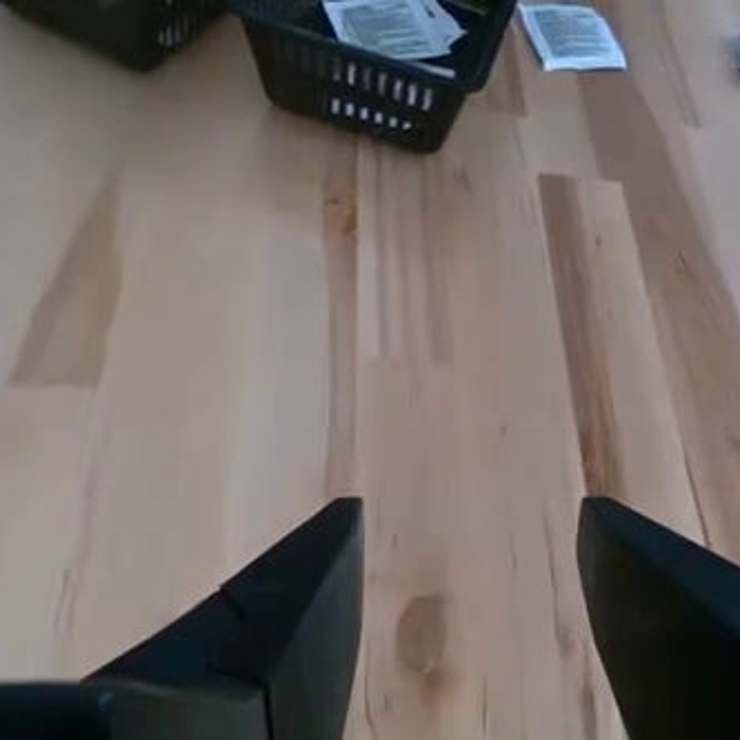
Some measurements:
Query: Quick one: left or right to back the gripper off from the small packet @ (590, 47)?
Result: left
Query: Is 0.21 m of forward travel too little to carry the fingertips to the point where they line up with the small packet?
Result: yes
